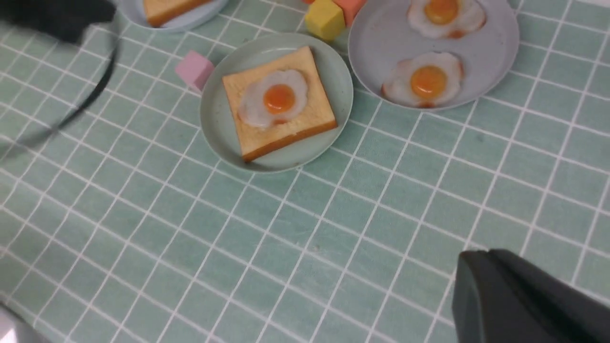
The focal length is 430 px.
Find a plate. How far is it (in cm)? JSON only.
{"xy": [265, 49], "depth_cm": 55.0}
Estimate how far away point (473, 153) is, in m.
0.46
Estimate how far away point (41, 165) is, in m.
0.57
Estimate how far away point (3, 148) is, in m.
0.60
